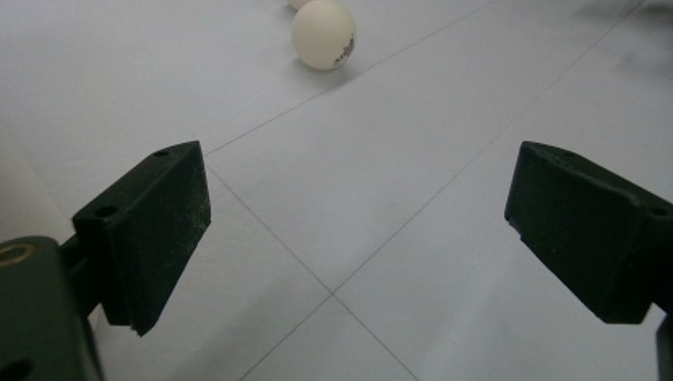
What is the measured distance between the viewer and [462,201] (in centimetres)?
17.1

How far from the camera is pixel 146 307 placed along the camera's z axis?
0.069m

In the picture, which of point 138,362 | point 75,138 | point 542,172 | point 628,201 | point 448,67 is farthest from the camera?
point 448,67

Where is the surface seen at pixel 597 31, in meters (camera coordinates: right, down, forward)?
(0.229, -0.140, 0.307)

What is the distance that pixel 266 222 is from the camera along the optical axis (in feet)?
0.493

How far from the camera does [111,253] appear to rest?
0.062 metres

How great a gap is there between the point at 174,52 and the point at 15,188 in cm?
11.9

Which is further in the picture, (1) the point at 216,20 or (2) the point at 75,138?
(1) the point at 216,20

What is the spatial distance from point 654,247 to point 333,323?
95 millimetres

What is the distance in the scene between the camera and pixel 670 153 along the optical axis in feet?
0.699

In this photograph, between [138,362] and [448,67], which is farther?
[448,67]

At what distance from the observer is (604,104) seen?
238 mm

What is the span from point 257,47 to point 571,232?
0.216 metres

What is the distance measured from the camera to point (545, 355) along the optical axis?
0.130 m

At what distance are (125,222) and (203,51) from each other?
0.640 feet

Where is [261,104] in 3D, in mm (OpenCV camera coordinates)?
(-42, -49, 198)

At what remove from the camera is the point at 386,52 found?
0.811 feet

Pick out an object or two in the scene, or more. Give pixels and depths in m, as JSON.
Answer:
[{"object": "white ball", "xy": [321, 34], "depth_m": 0.200}, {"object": "pale table", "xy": [414, 182], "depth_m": 0.175}]
